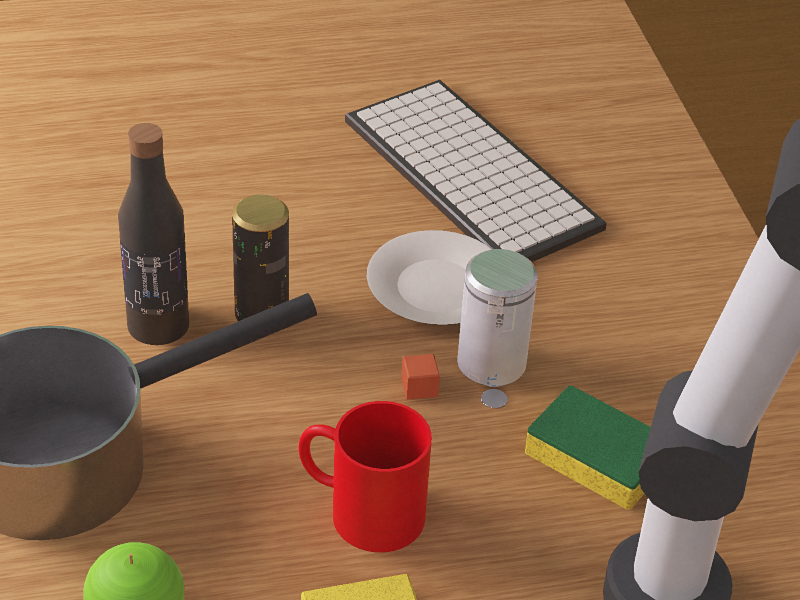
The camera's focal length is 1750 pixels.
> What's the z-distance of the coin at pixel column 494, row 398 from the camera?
Along the camera's viewing axis, the coin at pixel column 494, row 398 is 1.64 m out.
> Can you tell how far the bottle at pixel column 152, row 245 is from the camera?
The scene depth at the bottle at pixel column 152, row 245 is 1.60 m.
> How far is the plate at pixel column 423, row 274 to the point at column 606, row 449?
The real-world distance between the plate at pixel column 423, row 274 and the point at column 606, row 449 is approximately 0.31 m.
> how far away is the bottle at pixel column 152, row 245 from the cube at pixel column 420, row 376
The vector from the cube at pixel column 420, row 376 to the bottle at pixel column 152, row 245 has a length of 0.27 m.
